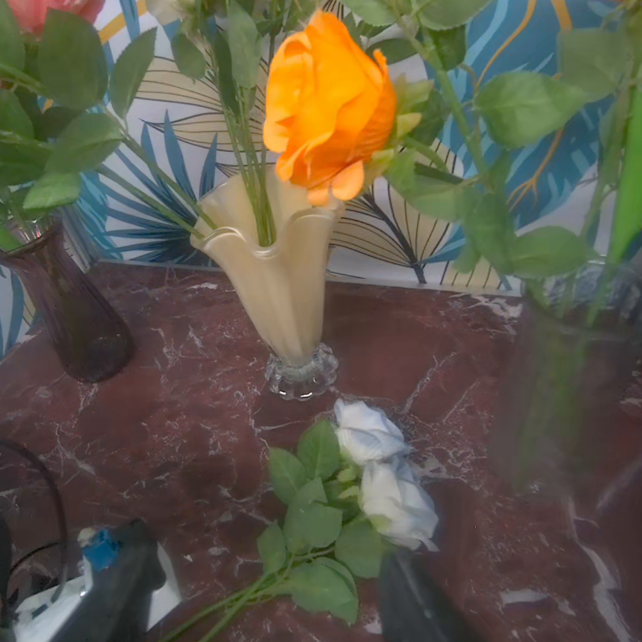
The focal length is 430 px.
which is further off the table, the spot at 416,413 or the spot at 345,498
The spot at 345,498 is higher.

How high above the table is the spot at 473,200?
Its height is 29 cm.

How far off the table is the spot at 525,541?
Its height is 0 cm.

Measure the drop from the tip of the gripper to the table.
I'd estimate 31 cm.

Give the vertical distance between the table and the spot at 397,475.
Its height is 6 cm.

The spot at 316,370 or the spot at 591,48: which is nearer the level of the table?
It's the spot at 316,370.

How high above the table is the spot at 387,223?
It's 7 cm up.

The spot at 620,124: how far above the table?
It's 28 cm up.

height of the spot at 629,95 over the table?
Its height is 29 cm.

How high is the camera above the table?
The camera is at 41 cm.

